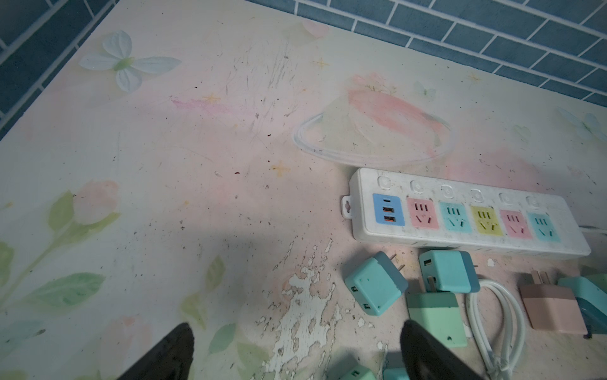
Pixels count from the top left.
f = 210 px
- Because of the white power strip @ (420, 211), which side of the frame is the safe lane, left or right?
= left
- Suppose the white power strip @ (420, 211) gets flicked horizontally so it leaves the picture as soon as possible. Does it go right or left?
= right
